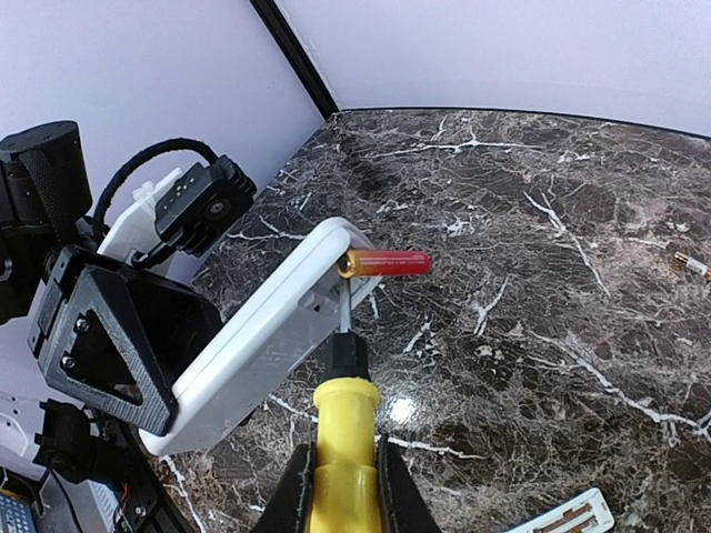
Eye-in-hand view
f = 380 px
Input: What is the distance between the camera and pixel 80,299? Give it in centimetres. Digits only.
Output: 14
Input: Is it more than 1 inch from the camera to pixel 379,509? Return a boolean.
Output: True
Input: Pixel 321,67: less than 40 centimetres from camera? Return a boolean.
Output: False
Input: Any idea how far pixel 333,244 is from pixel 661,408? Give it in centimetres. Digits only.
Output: 30
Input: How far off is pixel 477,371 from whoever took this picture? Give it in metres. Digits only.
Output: 0.32
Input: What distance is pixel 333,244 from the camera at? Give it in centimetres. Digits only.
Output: 13
